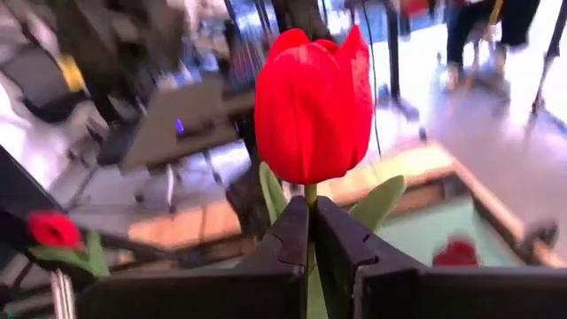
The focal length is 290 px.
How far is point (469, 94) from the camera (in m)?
2.33
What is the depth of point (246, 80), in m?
0.81
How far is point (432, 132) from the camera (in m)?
2.07
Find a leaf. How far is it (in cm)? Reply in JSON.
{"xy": [383, 195], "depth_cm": 13.5}
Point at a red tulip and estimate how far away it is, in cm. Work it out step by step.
Pixel: (54, 229)
Edge pixels: (54, 247), (57, 211)
Span in the image = sqrt((57 - 54)^2 + (247 - 211)^2) = 36 px
Real span ≈ 3.4 cm
Distance from the camera = focal length * real span / span in the image = 290 * 3.4 / 36 = 27.4 cm
